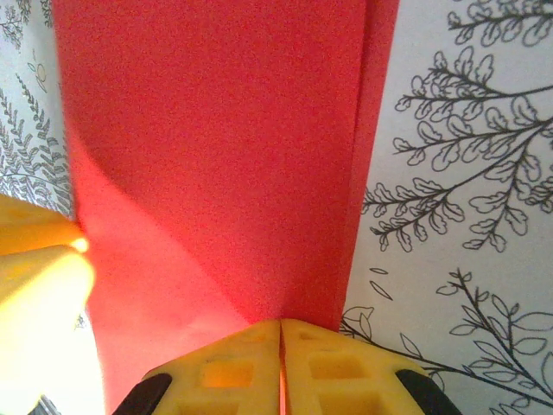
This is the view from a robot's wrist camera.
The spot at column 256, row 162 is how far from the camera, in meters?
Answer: 0.084 m
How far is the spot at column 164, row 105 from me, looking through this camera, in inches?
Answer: 3.9 in
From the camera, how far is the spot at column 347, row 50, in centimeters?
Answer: 6.6 cm
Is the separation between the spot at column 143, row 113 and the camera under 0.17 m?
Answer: yes
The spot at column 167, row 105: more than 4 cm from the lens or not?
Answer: yes
